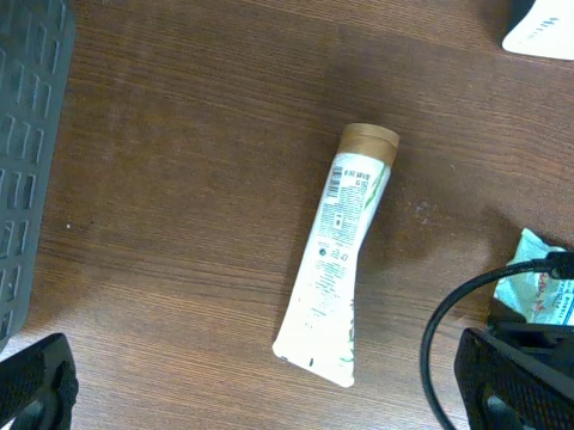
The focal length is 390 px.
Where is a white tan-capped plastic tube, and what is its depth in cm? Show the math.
Pixel: (316, 336)
Opposite edges: (311, 372), (358, 124)
Apparent size = √((358 − 311)² + (372 − 124)²) = 252 px
True size ≈ 21.1 cm
Depth = focal length × true size / apparent size = 390 × 21.1 / 252 = 32.7 cm
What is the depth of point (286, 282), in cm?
35.6
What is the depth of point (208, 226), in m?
0.355
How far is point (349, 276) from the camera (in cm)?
31.1
